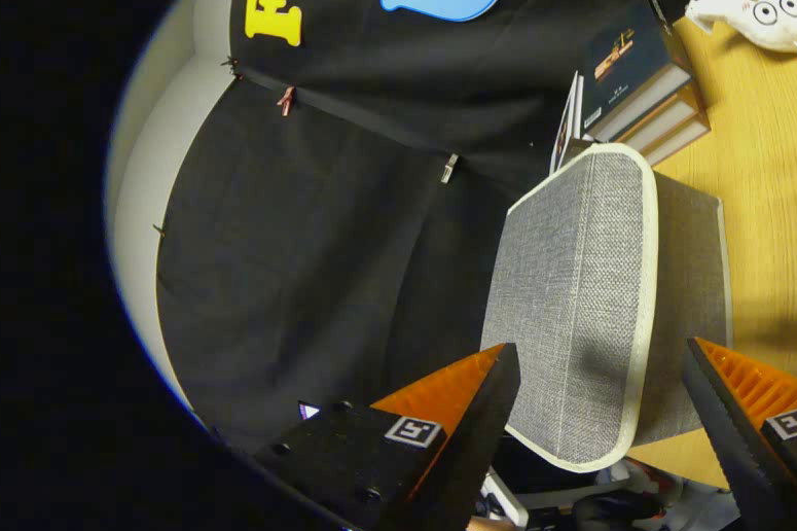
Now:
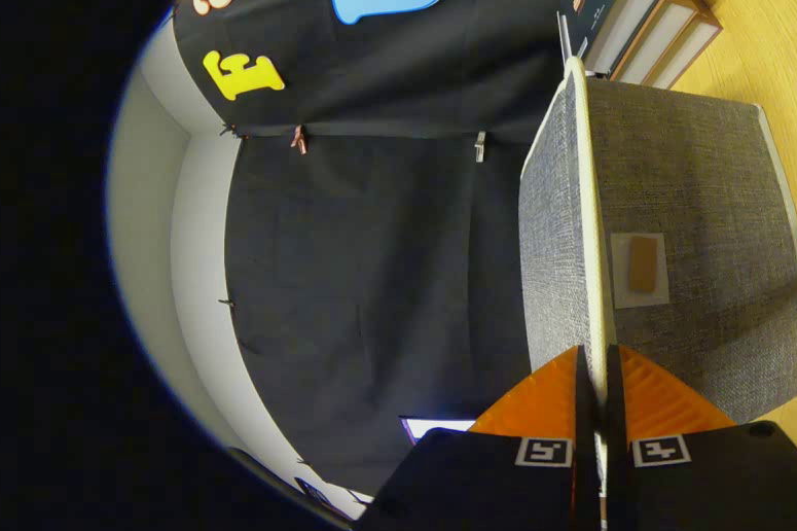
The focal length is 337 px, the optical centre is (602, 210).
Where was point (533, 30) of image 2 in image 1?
[539, 77]
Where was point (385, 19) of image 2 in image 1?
[418, 17]
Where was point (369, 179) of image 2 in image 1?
[336, 165]
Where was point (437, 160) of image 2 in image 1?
[405, 167]
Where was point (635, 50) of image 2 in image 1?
[636, 130]
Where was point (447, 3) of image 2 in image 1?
[477, 24]
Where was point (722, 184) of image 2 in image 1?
[679, 252]
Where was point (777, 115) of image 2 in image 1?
[733, 210]
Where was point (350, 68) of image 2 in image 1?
[365, 52]
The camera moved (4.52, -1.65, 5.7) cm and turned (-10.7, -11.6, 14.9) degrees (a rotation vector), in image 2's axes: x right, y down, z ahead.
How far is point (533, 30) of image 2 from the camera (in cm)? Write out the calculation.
In image 1: (539, 77)
Lens distortion: too large to triangulate
Depth ≈ 70.4 cm
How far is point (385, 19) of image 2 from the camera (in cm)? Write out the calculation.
In image 1: (418, 17)
Lens distortion: too large to triangulate
Depth ≈ 55.2 cm
